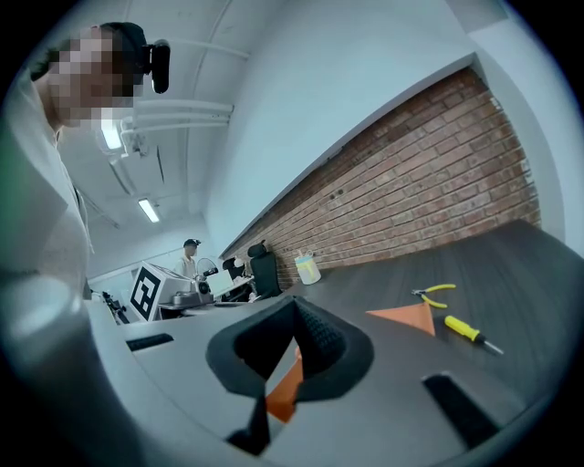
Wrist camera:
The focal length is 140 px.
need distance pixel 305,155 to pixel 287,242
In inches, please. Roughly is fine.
Roughly 33 inches
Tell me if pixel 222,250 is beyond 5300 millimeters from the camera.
No
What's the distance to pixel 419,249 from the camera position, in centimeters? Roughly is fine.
Roughly 58 centimeters
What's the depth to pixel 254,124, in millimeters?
Roughly 1100 millimeters
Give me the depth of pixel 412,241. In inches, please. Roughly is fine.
Roughly 24 inches
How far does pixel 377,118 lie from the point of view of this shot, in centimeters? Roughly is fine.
Roughly 50 centimeters
